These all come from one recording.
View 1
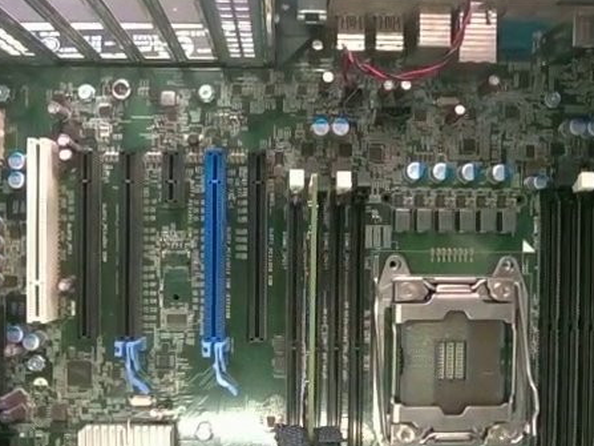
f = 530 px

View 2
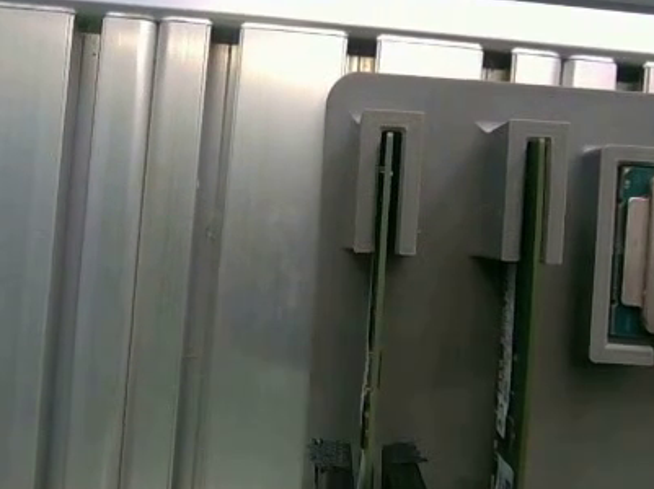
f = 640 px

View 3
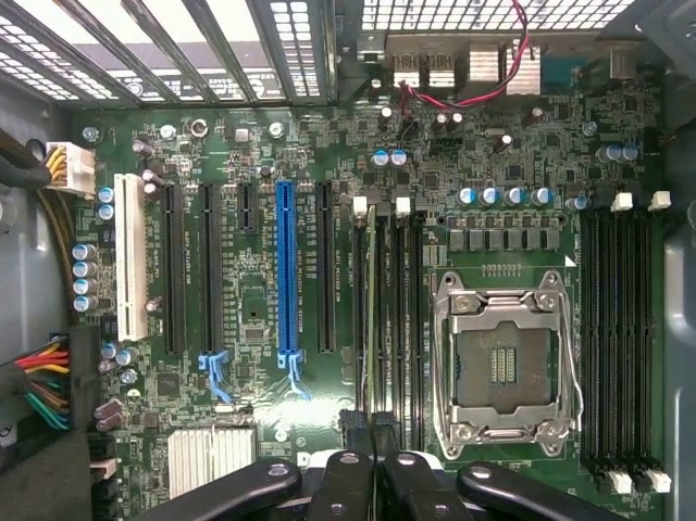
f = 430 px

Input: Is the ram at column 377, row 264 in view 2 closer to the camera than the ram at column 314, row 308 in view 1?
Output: yes
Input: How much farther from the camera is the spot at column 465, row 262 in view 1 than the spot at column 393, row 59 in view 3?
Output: 1.8 in
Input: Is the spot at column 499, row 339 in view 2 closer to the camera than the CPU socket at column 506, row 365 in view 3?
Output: yes
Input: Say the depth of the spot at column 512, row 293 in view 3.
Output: 9.1 in
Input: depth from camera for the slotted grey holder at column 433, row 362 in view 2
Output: 7.0 in
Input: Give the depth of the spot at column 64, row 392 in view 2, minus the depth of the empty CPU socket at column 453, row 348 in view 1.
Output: -2.7 in
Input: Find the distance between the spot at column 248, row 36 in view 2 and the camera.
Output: 7.2 in
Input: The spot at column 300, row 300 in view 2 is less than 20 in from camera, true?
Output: yes
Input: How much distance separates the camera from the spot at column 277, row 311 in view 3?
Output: 8.9 in
